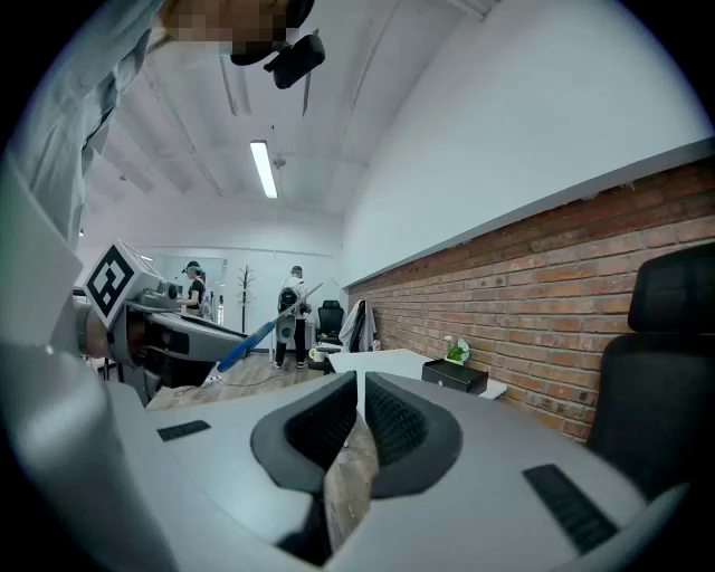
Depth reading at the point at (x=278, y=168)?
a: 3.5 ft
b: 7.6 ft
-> b
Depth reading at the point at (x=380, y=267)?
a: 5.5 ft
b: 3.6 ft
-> a
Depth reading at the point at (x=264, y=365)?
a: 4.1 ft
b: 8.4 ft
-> b
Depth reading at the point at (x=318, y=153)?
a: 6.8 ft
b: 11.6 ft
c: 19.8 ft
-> a
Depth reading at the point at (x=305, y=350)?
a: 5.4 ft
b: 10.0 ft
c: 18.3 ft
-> b
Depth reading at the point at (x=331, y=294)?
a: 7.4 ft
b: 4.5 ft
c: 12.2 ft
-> c
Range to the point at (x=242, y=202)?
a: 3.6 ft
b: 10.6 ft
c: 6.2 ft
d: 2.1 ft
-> b
